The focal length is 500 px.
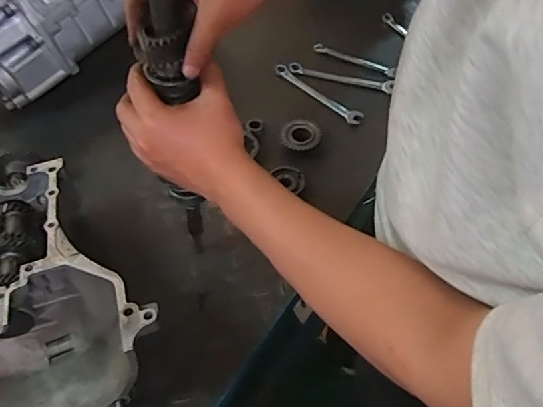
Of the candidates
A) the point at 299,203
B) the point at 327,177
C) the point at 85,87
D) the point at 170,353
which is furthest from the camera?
the point at 85,87

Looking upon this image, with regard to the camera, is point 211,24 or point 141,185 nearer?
point 211,24

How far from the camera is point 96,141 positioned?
80.6 cm

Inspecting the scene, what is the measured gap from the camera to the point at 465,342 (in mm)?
293

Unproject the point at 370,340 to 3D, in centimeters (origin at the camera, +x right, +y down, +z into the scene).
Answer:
(6.4, 8.9, 32.2)

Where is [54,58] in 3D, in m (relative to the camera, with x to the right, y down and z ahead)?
(-0.348, -0.233, 0.795)

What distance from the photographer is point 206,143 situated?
0.417 meters

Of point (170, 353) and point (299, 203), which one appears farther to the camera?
point (170, 353)

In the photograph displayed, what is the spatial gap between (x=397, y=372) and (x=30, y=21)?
0.733m

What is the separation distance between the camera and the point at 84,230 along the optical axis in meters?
0.694

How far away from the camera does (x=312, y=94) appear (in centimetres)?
84.9

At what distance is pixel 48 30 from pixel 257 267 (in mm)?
496

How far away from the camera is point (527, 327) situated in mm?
220

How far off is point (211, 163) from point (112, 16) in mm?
561

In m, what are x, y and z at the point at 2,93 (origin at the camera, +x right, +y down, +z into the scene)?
(-0.438, -0.179, 0.808)

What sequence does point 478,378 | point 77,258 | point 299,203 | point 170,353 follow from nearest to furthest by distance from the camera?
point 478,378 < point 299,203 < point 77,258 < point 170,353

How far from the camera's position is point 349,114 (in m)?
0.812

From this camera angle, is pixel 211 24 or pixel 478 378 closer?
pixel 478 378

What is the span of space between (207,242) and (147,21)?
338mm

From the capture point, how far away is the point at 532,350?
0.681 ft

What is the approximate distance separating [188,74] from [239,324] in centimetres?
32.5

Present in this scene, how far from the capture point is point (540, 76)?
0.175 m

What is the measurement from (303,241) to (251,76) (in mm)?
625
